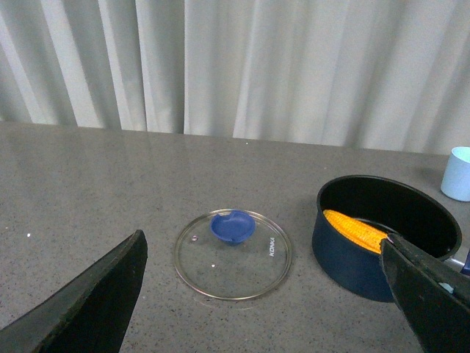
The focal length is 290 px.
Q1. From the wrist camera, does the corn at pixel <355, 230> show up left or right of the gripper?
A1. right

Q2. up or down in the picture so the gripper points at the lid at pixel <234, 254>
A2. down

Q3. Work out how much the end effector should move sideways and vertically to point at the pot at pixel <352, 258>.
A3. 5.1 inches to the right, 7.1 inches down

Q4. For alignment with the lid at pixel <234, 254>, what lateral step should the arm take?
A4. 0.3 inches to the left

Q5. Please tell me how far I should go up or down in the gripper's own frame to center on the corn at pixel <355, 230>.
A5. 6.5 inches down

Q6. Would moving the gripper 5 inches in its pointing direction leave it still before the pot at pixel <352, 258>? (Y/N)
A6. Y

